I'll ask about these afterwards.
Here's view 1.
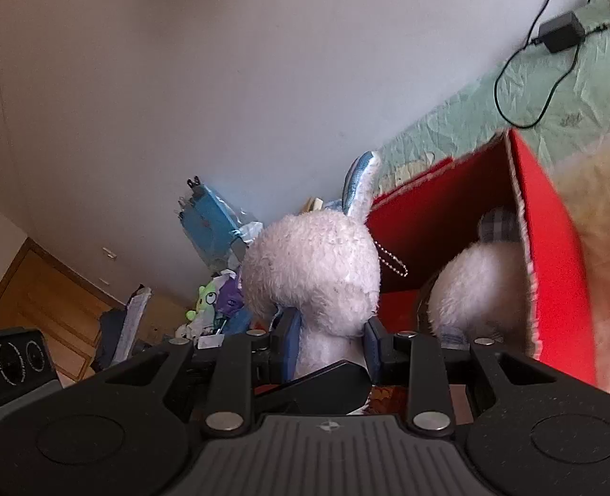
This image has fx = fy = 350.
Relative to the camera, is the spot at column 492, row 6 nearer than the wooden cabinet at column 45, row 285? yep
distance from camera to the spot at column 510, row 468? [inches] The spot at column 510, row 468 sits 1.6 inches from the camera.
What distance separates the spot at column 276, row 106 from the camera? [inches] The spot at column 276, row 106 has a depth from the camera of 27.6 inches.
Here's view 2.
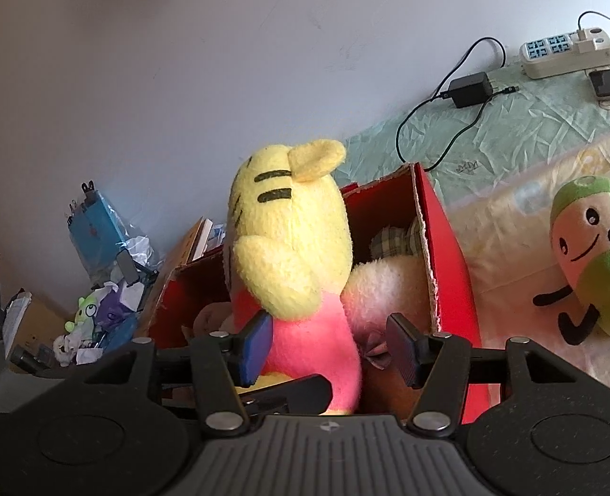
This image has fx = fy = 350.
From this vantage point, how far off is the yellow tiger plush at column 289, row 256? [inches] From where the picture was taken, the yellow tiger plush at column 289, row 256 is about 6.1 inches away.
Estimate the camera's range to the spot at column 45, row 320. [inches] The distance from the camera to the spot at column 45, row 320 is 39.2 inches.
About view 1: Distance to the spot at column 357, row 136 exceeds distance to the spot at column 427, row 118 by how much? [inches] The extra depth of the spot at column 357, row 136 over the spot at column 427, row 118 is 4.5 inches.
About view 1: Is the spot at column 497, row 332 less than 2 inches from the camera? nope
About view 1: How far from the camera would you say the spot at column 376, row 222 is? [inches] The distance from the camera to the spot at column 376, row 222 is 11.9 inches.
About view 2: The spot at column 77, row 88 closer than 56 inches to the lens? yep
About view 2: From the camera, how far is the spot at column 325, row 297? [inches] The spot at column 325, row 297 sits 7.2 inches from the camera.
